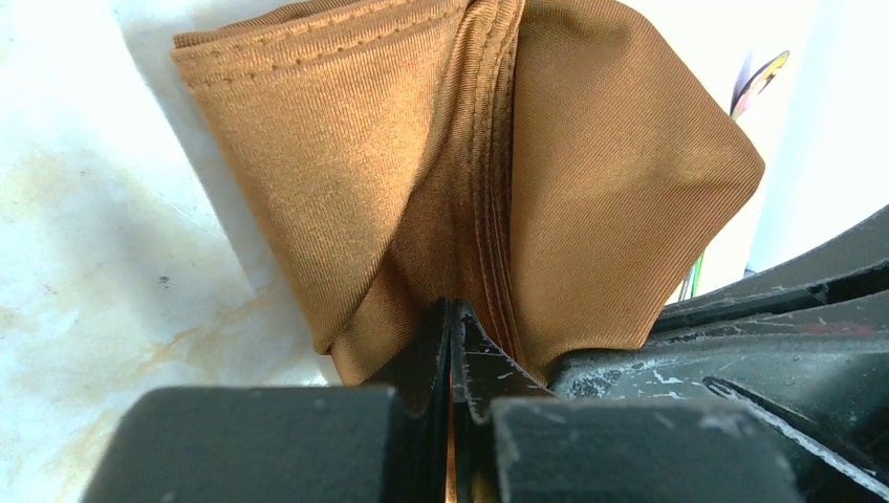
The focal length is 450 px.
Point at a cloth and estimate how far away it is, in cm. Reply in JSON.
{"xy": [482, 147], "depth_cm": 12.3}
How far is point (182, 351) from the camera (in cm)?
9.7
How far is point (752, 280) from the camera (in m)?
0.11
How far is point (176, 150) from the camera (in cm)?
8.6
